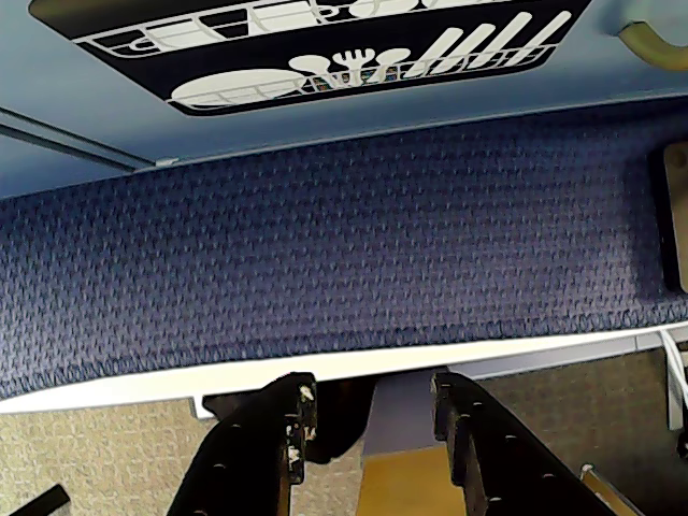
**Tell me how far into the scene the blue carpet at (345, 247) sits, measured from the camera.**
approximately 28.4 cm

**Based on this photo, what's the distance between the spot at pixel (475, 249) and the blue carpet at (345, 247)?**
approximately 5.2 cm

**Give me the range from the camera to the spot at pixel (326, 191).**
approximately 28.1 cm

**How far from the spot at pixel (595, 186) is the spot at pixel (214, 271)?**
approximately 15.8 cm

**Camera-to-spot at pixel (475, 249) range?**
approximately 28.4 cm

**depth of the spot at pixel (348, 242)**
approximately 28.3 cm

